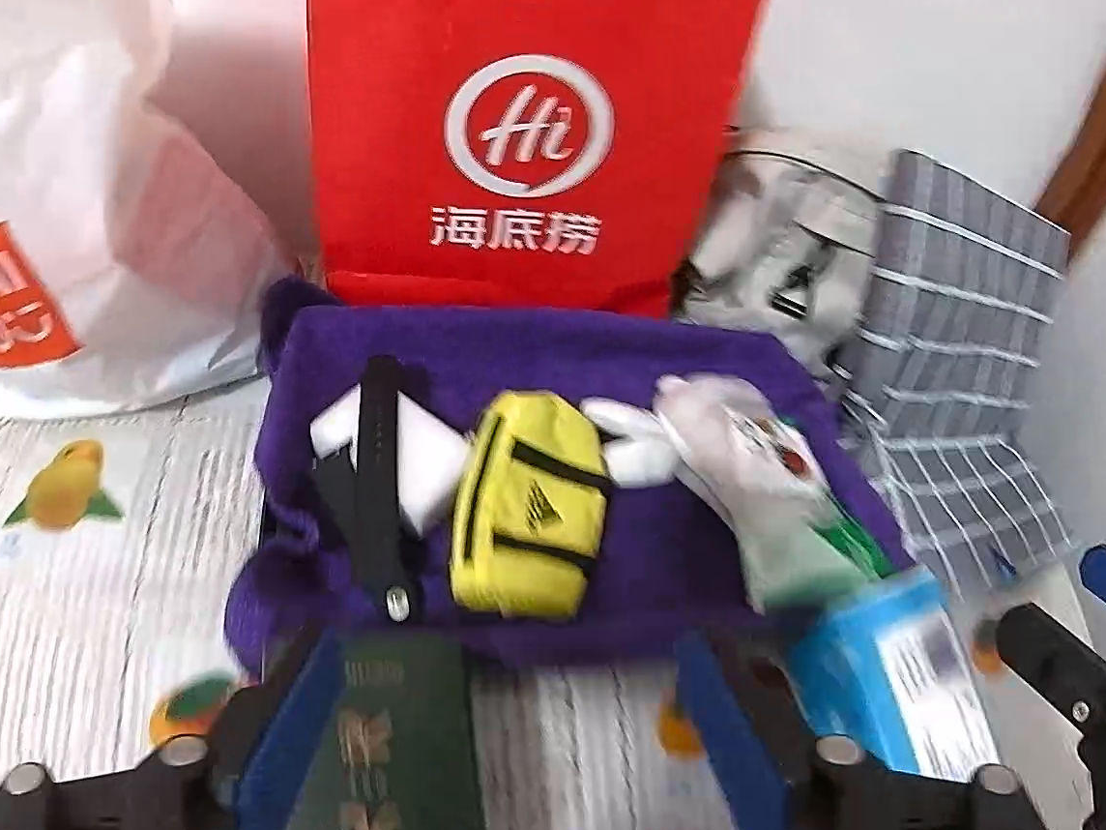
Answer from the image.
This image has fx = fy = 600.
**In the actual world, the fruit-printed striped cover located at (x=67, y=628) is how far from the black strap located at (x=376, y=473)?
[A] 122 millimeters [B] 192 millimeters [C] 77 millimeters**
B

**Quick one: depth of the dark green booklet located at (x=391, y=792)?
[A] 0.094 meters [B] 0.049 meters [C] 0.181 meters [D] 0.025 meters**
C

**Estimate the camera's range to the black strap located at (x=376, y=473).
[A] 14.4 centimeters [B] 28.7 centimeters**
B

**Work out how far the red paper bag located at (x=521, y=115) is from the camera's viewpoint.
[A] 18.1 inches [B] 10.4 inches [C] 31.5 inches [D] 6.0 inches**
B

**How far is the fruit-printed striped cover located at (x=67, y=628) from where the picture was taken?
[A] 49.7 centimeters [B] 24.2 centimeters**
B

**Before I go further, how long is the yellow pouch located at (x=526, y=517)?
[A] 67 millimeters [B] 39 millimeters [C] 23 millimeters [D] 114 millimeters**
D

